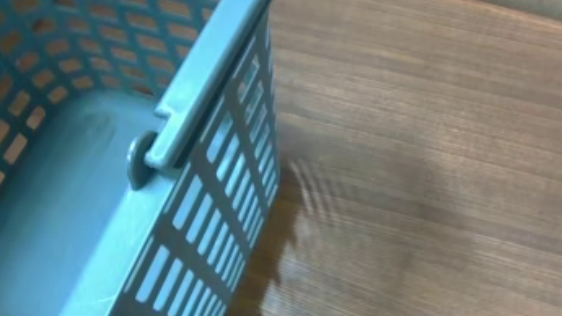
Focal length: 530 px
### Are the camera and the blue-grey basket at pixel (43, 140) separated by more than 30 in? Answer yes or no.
no

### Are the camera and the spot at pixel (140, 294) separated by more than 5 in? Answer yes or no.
yes

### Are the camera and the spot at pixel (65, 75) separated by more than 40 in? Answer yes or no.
no

